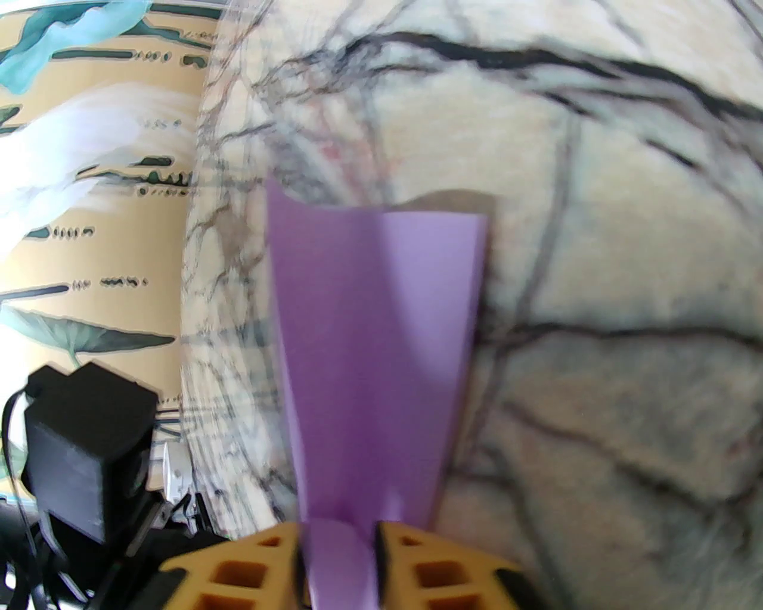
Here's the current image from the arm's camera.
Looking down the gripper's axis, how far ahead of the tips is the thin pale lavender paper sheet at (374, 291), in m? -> 0.040
